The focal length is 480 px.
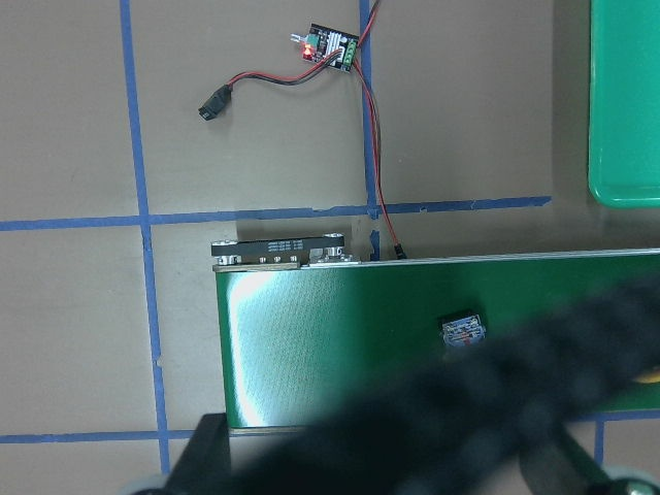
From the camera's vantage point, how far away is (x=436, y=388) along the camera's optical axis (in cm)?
19.4

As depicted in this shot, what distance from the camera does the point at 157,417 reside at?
52.8cm

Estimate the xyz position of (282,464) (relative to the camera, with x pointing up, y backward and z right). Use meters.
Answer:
(-0.075, -0.166, -0.018)

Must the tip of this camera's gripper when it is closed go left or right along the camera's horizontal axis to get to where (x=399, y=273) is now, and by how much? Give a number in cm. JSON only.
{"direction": "right", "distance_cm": 4.8}

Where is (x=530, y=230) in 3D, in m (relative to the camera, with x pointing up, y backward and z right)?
(0.020, -0.501, 0.207)

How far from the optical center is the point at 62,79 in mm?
491

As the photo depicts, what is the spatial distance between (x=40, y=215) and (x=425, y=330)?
1.363 feet

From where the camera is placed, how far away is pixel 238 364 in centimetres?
44.7

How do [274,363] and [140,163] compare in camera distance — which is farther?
[140,163]

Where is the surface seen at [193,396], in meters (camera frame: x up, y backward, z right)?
(-0.162, -0.525, -0.153)

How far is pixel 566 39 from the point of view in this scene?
18.89 inches

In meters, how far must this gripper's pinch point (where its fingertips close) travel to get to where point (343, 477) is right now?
0.02

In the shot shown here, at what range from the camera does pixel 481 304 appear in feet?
1.44

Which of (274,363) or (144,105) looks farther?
(144,105)

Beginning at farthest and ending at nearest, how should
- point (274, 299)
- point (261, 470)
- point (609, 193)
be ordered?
point (609, 193), point (274, 299), point (261, 470)

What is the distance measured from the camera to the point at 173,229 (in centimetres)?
50.6

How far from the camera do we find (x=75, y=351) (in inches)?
20.55

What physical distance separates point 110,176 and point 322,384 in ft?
1.00

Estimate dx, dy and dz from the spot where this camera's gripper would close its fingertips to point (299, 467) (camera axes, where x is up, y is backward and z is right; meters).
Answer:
(-0.018, -0.006, -0.024)

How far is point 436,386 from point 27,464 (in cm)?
54.9

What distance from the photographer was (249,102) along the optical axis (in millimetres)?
490

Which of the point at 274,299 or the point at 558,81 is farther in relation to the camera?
the point at 558,81

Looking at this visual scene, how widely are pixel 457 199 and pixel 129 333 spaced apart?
379mm

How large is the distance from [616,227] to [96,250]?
54.9cm

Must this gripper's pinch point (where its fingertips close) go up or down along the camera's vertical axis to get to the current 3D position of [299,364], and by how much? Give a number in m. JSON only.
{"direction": "down", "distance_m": 0.050}

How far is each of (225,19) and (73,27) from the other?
0.15 meters

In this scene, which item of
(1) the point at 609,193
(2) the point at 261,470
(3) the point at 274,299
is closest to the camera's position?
(2) the point at 261,470
